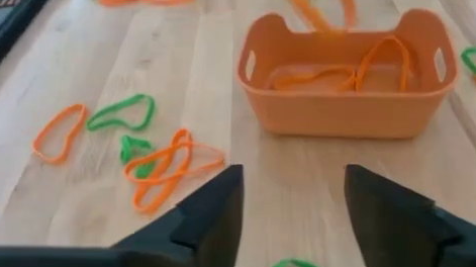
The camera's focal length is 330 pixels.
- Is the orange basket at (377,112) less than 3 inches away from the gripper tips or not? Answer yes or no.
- no
